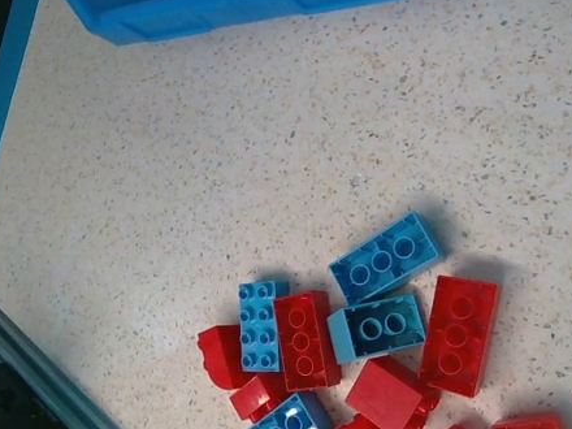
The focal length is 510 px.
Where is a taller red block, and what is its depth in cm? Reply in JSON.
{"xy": [311, 367], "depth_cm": 33.8}
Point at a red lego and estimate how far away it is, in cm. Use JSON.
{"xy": [460, 321], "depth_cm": 28.4}
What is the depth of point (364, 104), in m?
0.342
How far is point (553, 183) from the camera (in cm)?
27.8
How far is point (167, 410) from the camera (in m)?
0.436
